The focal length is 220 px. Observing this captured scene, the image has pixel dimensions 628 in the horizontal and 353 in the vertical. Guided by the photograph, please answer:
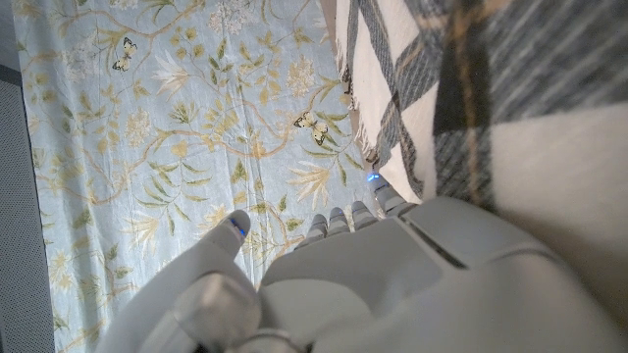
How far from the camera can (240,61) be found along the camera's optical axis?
21.62 inches

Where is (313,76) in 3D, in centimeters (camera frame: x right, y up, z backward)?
(1.1, 23.6, -53.4)

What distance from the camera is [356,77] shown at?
357 mm

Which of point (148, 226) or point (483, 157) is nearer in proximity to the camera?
point (483, 157)

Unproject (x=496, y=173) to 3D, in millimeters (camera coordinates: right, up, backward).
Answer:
(54, 2, -63)

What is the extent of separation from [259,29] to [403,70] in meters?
0.499

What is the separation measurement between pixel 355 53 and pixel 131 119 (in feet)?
1.877

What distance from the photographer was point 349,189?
1.681 ft

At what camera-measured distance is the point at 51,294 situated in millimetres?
536

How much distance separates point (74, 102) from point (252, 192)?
1.723 feet

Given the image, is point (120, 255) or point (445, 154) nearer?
point (445, 154)

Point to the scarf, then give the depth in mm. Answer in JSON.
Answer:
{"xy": [510, 108], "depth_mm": 56}

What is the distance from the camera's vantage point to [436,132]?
0.093 meters

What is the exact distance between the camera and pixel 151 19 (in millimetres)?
575

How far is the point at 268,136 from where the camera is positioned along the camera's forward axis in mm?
532

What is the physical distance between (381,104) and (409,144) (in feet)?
0.347

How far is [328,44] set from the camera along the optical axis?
0.537 metres
